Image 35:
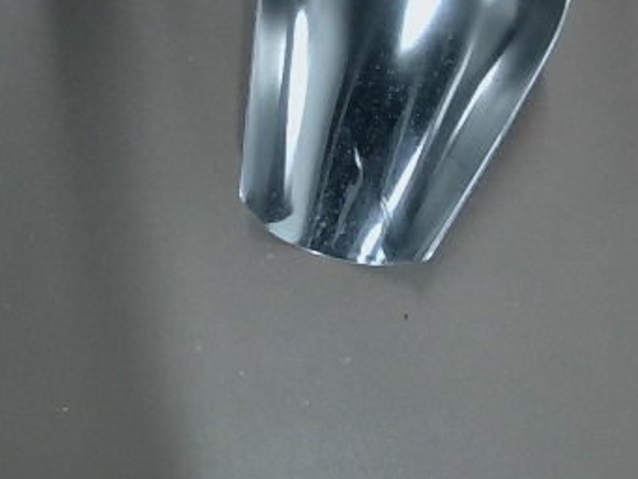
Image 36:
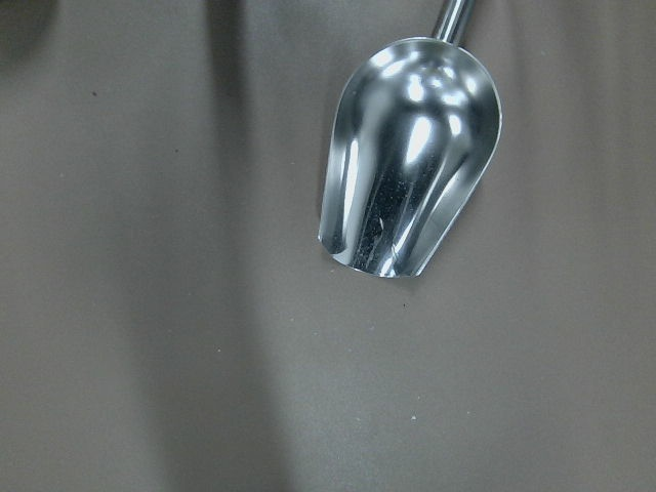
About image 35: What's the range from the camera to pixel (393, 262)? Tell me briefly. Estimated at 30.9 cm.
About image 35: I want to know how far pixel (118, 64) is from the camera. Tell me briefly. About 30.9 cm from the camera.
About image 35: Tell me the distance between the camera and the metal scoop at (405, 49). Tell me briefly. The camera is 28.9 cm from the metal scoop at (405, 49).
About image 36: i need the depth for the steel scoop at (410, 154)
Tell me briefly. Somewhere near 29.5 cm.
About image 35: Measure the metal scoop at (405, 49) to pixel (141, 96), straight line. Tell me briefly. roughly 9.6 cm
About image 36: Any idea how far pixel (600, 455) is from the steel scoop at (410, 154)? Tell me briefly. About 25.5 cm.
